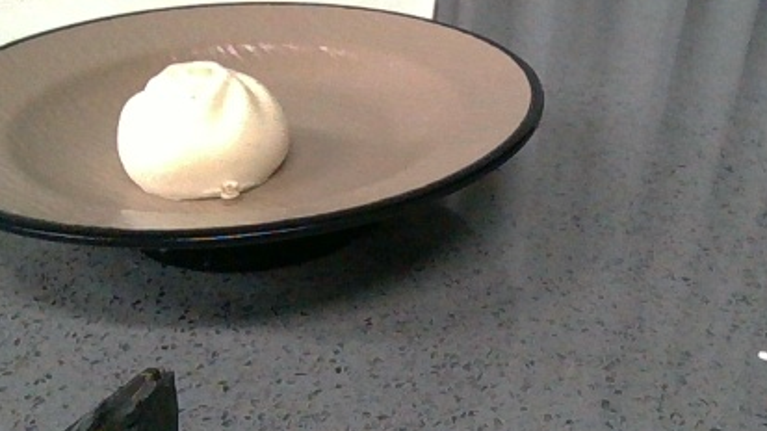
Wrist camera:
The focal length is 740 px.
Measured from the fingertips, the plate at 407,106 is 9 inches away.
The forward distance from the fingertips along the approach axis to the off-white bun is 6 inches.
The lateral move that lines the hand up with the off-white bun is 3 inches left.
